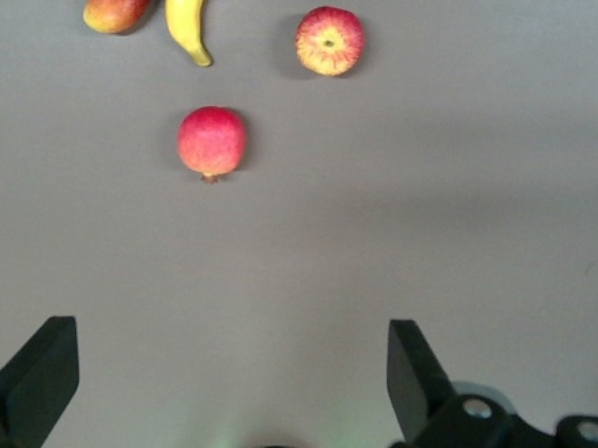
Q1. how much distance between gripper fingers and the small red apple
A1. 43.2 cm.

